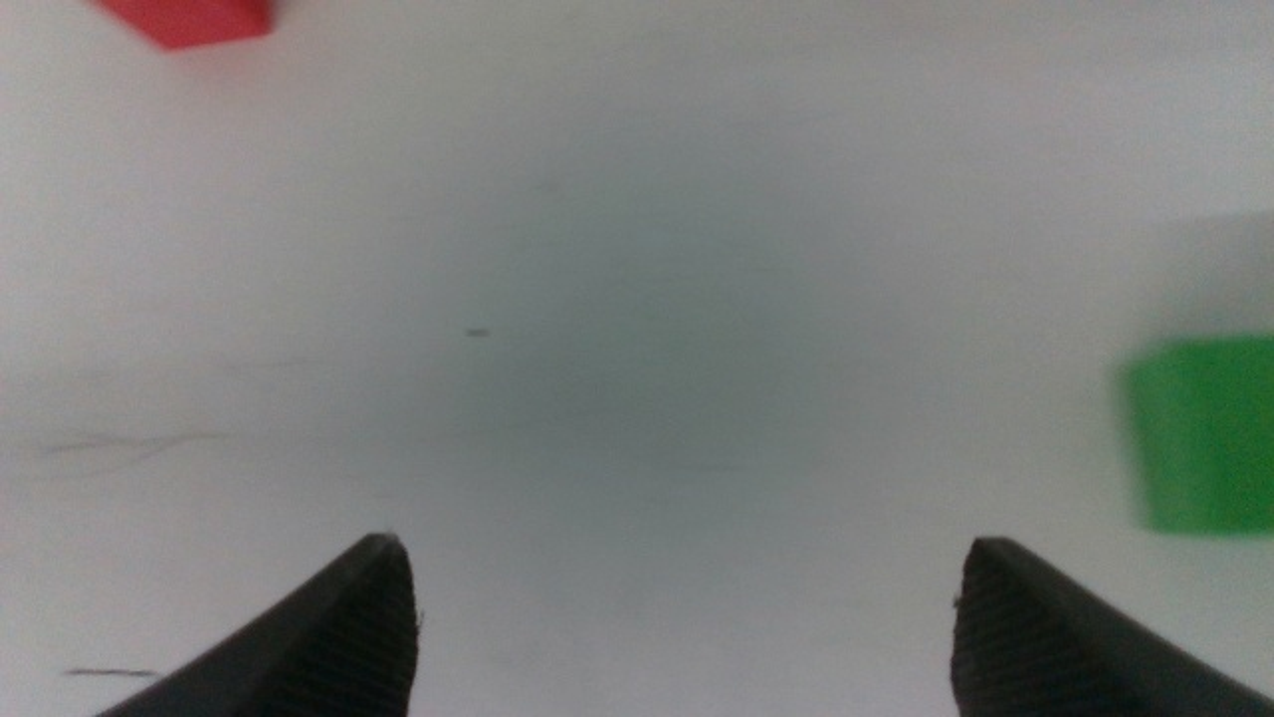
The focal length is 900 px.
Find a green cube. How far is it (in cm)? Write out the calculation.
Pixel: (1205, 433)
Edge pixels: (1196, 335), (1196, 534)
Apparent size = 534 − 335 = 199 px
Physical size ≈ 5.2 cm
Depth = focal length × physical size / apparent size = 900 × 5.2 / 199 = 23.5 cm
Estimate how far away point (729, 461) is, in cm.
29.7
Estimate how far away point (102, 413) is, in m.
0.35
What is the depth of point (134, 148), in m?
0.37
